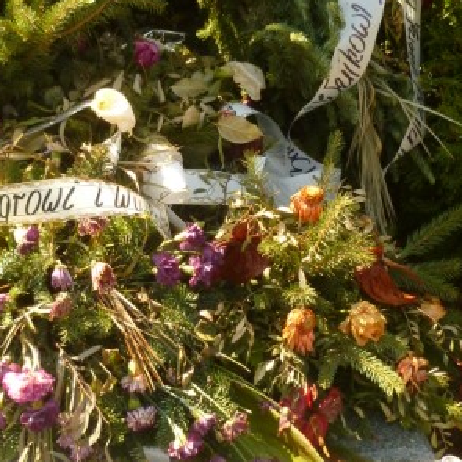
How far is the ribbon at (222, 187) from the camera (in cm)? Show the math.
Edge pixels: (144, 173), (322, 172)
True size ~ 37.6 cm
Size in pixels = sqrt((322 - 144)**2 + (173 - 172)**2) = 178 px
Focal length ~ 810 px
Depth = focal length * true size / size in pixels = 810 * 37.6 / 178 = 171.1 cm
